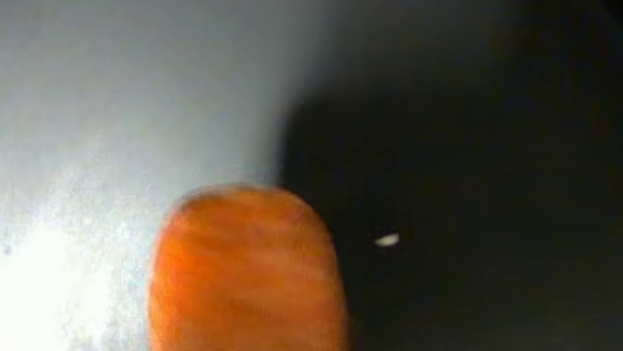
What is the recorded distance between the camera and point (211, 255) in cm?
7.5

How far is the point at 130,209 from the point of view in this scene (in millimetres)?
127

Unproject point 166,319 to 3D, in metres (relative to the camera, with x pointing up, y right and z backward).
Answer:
(-0.018, -0.018, -0.074)

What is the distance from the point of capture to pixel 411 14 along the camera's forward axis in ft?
0.404

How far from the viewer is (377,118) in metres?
0.126

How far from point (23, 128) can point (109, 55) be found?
0.024 meters

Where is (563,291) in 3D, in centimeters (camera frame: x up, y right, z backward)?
(-2.4, 5.2, -13.2)

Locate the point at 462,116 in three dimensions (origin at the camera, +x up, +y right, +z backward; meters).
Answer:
(0.011, 0.029, -0.126)

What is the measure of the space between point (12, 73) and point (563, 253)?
0.388 feet

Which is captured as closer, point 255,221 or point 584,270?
point 255,221

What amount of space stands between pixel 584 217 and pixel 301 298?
0.078 meters

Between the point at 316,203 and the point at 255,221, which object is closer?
the point at 255,221

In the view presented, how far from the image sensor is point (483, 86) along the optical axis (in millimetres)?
126

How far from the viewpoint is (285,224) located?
7.9 cm

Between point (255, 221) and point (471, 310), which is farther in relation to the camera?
point (471, 310)

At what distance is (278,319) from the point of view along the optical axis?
0.074 m

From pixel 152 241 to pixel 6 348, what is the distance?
0.141 feet

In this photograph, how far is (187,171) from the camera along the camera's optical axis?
0.413 ft

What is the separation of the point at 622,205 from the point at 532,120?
0.084 feet

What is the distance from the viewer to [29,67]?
0.400 feet

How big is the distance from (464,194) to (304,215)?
56 mm
